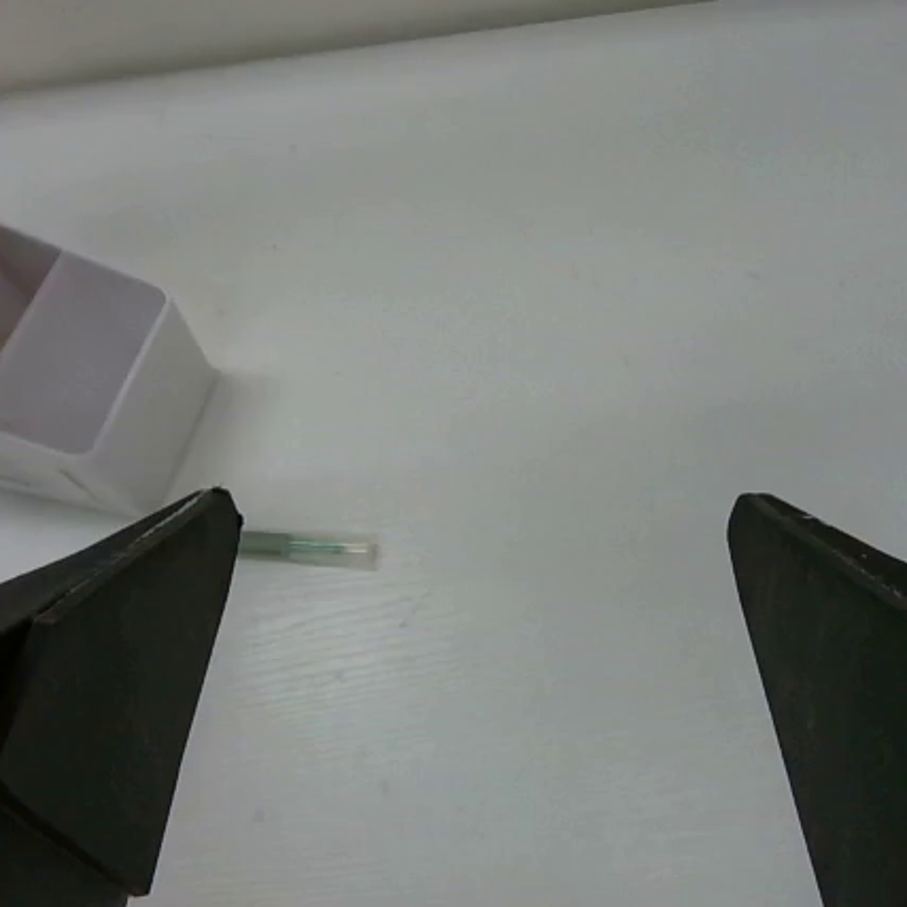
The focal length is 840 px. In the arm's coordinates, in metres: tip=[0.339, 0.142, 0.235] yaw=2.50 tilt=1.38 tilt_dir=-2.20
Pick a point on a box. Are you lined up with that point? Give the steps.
Box: pixel (124, 419)
Going straight down, the gripper lands at: (516, 721)
Offset right in the image ≈ -0.170 m
Offset up in the image ≈ 0.119 m
Image right, in the arm's axes = (cos(yaw), sin(yaw)) = (cos(2.50), sin(2.50)) = (-0.801, 0.598)
Image up, in the arm's axes = (-sin(yaw), cos(yaw)) = (-0.598, -0.801)
Move = offset right × image right + offset up × image up = -0.170 × (-0.801, 0.598) + 0.119 × (-0.598, -0.801) = (0.065, -0.197) m
New position = tip + move = (0.339, 0.142) + (0.065, -0.197) = (0.404, -0.055) m
Length of the move = √(0.065² + (-0.197)²) = 0.207 m
Lined up (within 0.02 m)? 0.207 ≥ 0.02, so no
